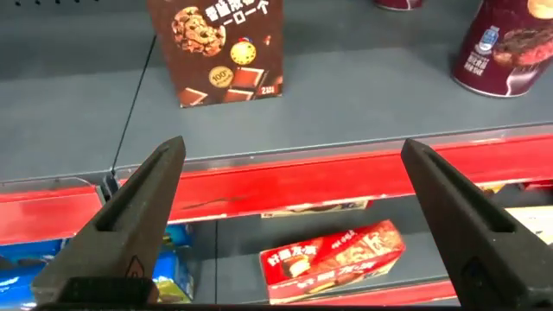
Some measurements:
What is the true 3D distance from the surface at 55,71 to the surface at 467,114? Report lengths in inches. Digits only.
15.3
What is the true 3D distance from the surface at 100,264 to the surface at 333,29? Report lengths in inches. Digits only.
12.7
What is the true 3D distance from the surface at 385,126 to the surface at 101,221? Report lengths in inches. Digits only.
7.8
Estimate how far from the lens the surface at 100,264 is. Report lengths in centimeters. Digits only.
6.5
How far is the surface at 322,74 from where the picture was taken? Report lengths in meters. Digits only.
0.265
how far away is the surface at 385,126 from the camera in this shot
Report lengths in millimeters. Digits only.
219
